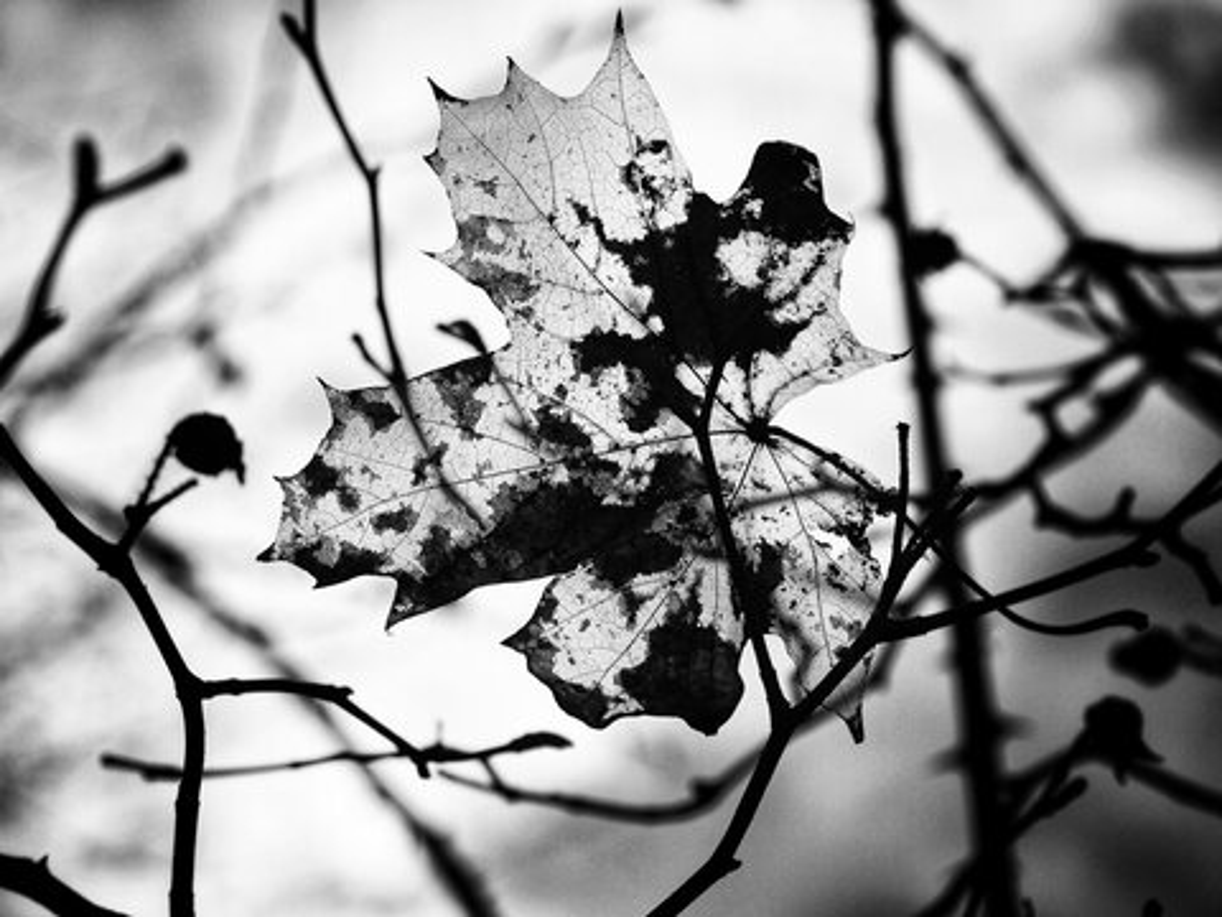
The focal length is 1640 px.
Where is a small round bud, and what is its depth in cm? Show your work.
Pixel: (207, 444)
Opposite edges: (174, 426), (245, 469)
Apparent span = sqrt((245 - 174)^2 + (469 - 426)^2) = 83 px
Real span: about 1.6 cm
Distance = focal length * real span / apparent span = 1640 * 1.6 / 83 = 31.6 cm
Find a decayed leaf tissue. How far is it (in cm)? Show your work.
Pixel: (612, 413)
Opposite edges: (617, 26), (627, 714)
Apparent span = sqrt((627 - 617)^2 + (714 - 26)^2) = 688 px
Real span: about 12.1 cm
Distance = focal length * real span / apparent span = 1640 * 12.1 / 688 = 28.8 cm
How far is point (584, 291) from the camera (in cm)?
29.2
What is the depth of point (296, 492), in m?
0.280
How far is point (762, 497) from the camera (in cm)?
29.7
